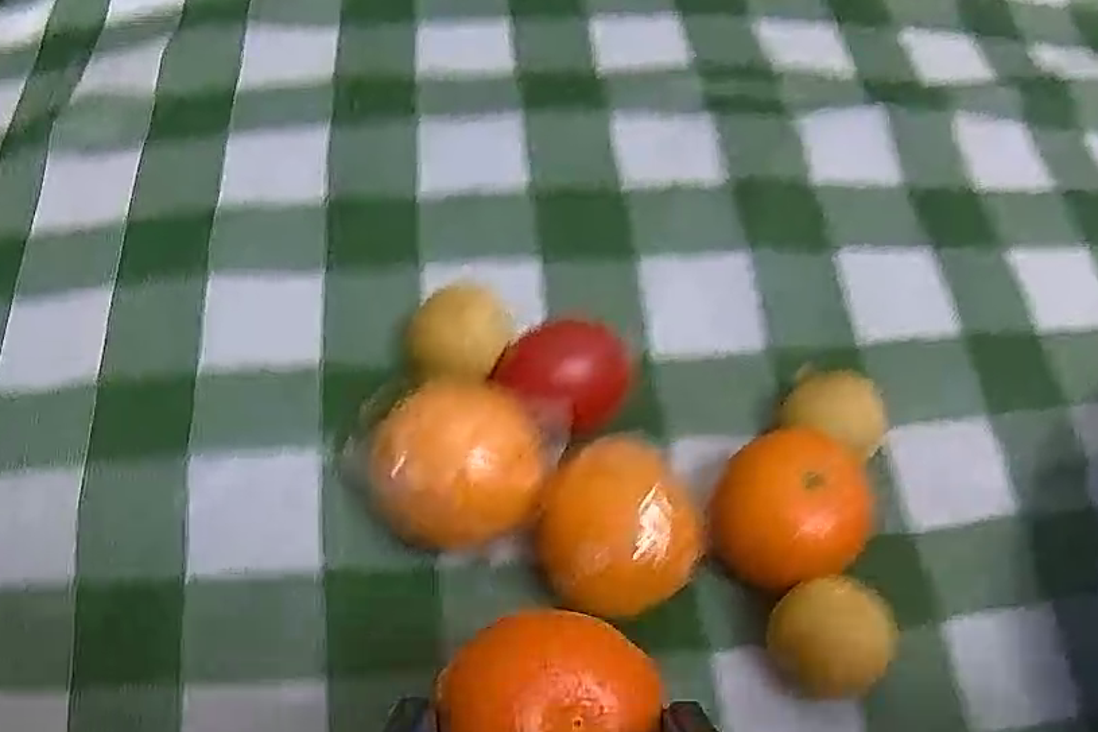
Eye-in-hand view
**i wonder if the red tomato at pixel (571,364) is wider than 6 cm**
No

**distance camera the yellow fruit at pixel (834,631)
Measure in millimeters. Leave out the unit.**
215

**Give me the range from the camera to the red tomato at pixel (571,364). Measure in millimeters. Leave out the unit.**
240

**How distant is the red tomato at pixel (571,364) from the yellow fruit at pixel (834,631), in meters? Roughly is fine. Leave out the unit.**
0.09

